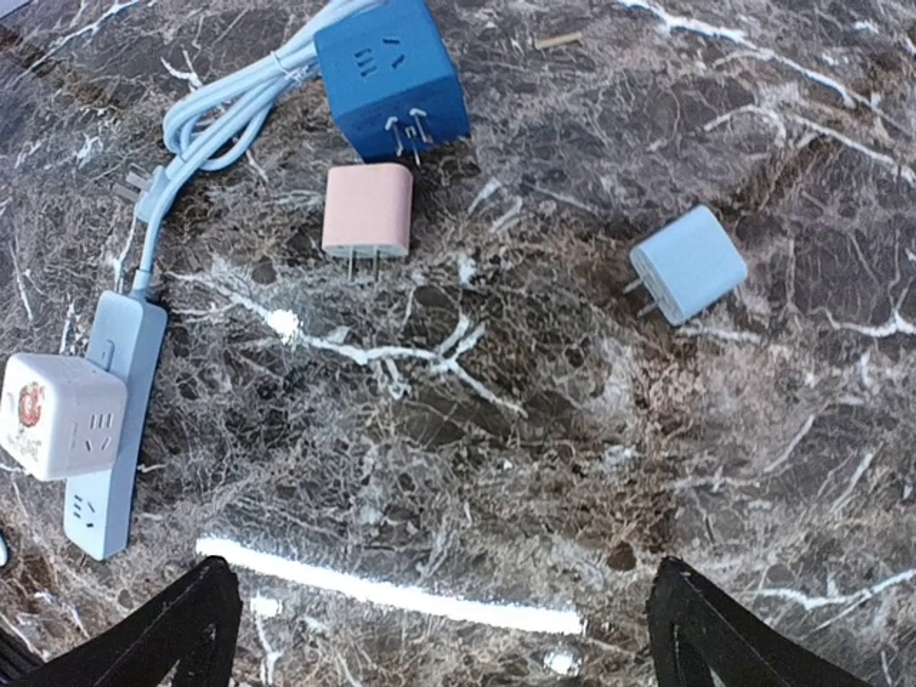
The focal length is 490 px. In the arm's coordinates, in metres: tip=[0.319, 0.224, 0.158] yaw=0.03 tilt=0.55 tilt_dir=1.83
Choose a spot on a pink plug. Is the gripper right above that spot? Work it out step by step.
Pink plug: pixel (367, 203)
Where the gripper would land: (486, 473)
Gap right in the picture ≈ -0.055 m
Gap up in the picture ≈ 0.131 m
Picture right, in the arm's axes = (cos(yaw), sin(yaw)) = (cos(0.03), sin(0.03)) = (1.000, 0.030)
Picture up, in the arm's axes = (-sin(yaw), cos(yaw)) = (-0.030, 1.000)
Move = gap right × picture right + gap up × picture up = -0.055 × (1.000, 0.030) + 0.131 × (-0.030, 1.000) = (-0.059, 0.129) m
Goal = tip + move = (0.319, 0.224) + (-0.059, 0.129) = (0.260, 0.353) m
Length of the move = √((-0.059)² + 0.129²) = 0.142 m
Lined up (within 0.02 m)? 0.142 ≥ 0.02, so no
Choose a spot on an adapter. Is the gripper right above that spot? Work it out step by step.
Adapter: pixel (395, 96)
Where the gripper would land: (486, 473)
Gap right in the picture ≈ -0.035 m
Gap up in the picture ≈ 0.170 m
Picture right, in the arm's axes = (cos(yaw), sin(yaw)) = (cos(0.03), sin(0.03)) = (1.000, 0.030)
Picture up, in the arm's axes = (-sin(yaw), cos(yaw)) = (-0.030, 1.000)
Move = gap right × picture right + gap up × picture up = -0.035 × (1.000, 0.030) + 0.170 × (-0.030, 1.000) = (-0.040, 0.169) m
Goal = tip + move = (0.319, 0.224) + (-0.040, 0.169) = (0.279, 0.393) m
Length of the move = √((-0.040)² + 0.169²) = 0.174 m
Lined up (within 0.02 m)? 0.174 ≥ 0.02, so no
